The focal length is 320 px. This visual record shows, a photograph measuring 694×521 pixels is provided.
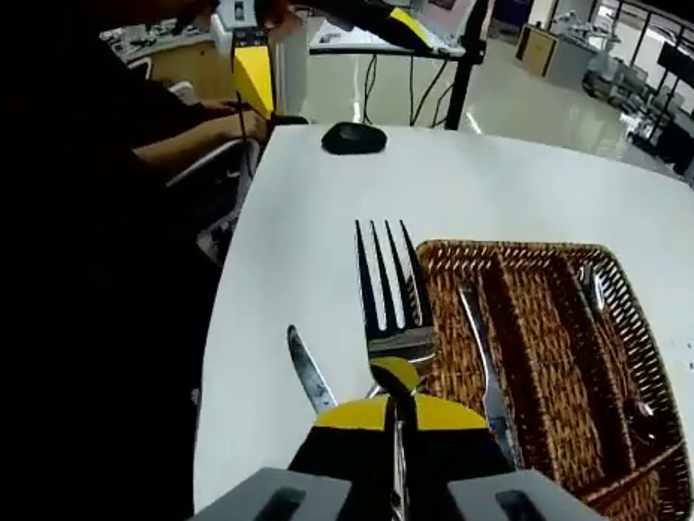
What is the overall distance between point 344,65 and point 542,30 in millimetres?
3384

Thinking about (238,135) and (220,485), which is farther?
(238,135)

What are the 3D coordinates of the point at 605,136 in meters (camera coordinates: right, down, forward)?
(3.031, -1.512, 2.640)

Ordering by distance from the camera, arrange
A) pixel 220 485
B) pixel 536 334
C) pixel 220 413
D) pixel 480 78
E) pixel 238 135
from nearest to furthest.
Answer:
pixel 220 485 → pixel 220 413 → pixel 536 334 → pixel 238 135 → pixel 480 78

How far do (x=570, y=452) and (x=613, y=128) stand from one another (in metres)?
4.81

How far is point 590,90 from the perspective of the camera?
367.2 cm

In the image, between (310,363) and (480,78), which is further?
(480,78)

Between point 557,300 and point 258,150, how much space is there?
69.9 centimetres

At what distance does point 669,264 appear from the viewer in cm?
33.4

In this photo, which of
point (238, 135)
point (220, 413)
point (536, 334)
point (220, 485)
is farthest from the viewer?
point (238, 135)

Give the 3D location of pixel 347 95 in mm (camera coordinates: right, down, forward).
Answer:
(-36, -1512, 2632)

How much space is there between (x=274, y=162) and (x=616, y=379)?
53.4 cm

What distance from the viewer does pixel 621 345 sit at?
249 millimetres

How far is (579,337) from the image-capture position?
248mm

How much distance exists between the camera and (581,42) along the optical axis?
327.1 cm

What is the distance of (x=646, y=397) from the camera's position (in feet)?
0.64

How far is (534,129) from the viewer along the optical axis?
97.59 inches

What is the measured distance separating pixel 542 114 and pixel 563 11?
362.9 cm

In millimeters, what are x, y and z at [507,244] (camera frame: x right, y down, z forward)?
(159, -16, 285)

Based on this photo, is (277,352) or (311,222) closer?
(277,352)

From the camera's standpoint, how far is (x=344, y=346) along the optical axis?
0.922 ft

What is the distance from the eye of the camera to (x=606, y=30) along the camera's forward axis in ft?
9.32

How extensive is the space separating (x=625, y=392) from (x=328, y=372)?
0.31 meters
